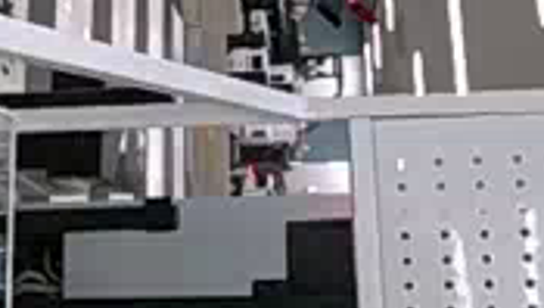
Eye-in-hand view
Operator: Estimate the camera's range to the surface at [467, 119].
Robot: 46.5 centimeters.
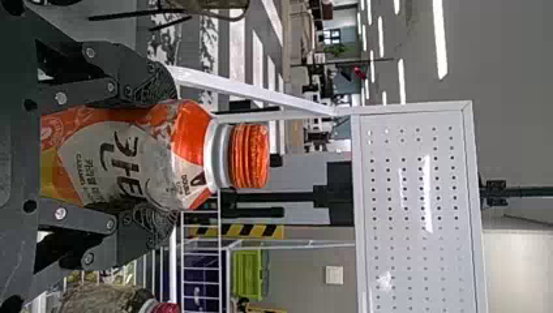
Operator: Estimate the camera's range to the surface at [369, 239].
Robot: 46.6 centimeters.
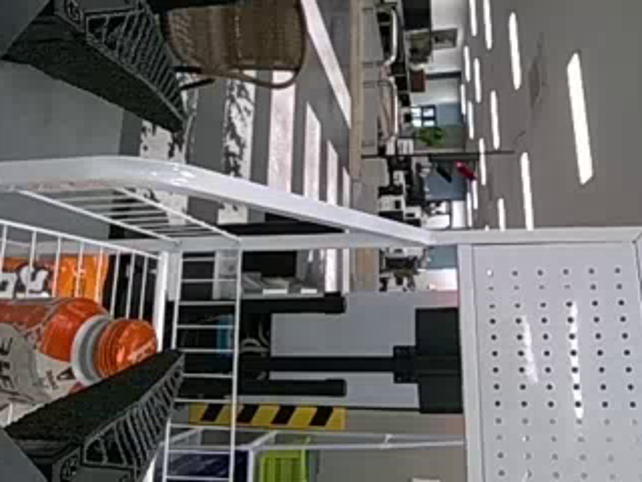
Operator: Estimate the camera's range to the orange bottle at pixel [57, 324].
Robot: 26.4 centimeters.
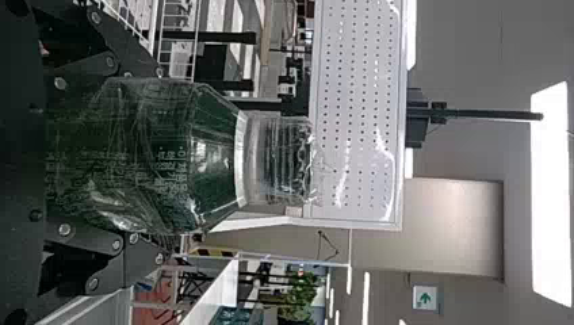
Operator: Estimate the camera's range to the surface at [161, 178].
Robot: 9.4 centimeters.
